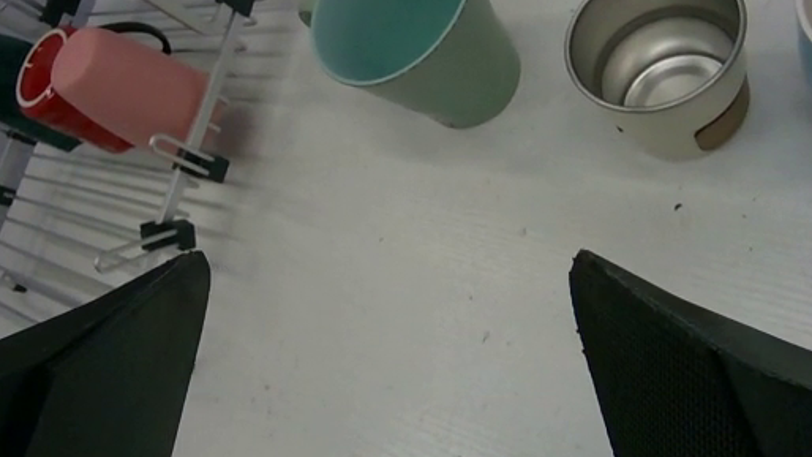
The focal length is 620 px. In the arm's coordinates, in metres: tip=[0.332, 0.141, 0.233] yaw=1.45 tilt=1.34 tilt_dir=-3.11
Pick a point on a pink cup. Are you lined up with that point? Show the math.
Pink cup: at (138, 92)
Going straight down, the gripper lands at: (625, 358)
Gap right in the image ≈ -0.278 m
Gap up in the image ≈ 0.192 m
Image right, in the arm's axes = (cos(yaw), sin(yaw)) = (cos(1.45), sin(1.45)) = (0.121, 0.993)
Image up, in the arm's axes = (-sin(yaw), cos(yaw)) = (-0.993, 0.121)
Move = gap right × image right + gap up × image up = -0.278 × (0.121, 0.993) + 0.192 × (-0.993, 0.121) = (-0.224, -0.253) m
New position = tip + move = (0.332, 0.141) + (-0.224, -0.253) = (0.108, -0.112) m
Distance to move = √((-0.224)² + (-0.253)²) = 0.338 m
Lined up (within 0.02 m)? 0.338 ≥ 0.02, so no
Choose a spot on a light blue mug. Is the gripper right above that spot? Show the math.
Light blue mug: at (408, 32)
Going straight down, the gripper lands at: (625, 358)
Gap right in the image ≈ -0.096 m
Gap up in the image ≈ 0.213 m
Image right, in the arm's axes = (cos(yaw), sin(yaw)) = (cos(1.45), sin(1.45)) = (0.121, 0.993)
Image up, in the arm's axes = (-sin(yaw), cos(yaw)) = (-0.993, 0.121)
Move = gap right × image right + gap up × image up = -0.096 × (0.121, 0.993) + 0.213 × (-0.993, 0.121) = (-0.223, -0.070) m
New position = tip + move = (0.332, 0.141) + (-0.223, -0.070) = (0.109, 0.071) m
Distance to move = √((-0.223)² + (-0.070)²) = 0.234 m
Lined up (within 0.02 m)? 0.234 ≥ 0.02, so no
